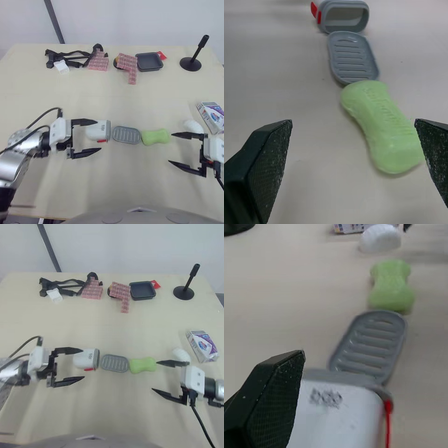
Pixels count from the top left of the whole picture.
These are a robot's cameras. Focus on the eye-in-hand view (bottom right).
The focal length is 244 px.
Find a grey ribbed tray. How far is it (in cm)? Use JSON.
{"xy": [371, 342], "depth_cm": 23.3}
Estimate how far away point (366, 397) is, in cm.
15.5
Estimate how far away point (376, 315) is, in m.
0.255
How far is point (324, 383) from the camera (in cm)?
16.4
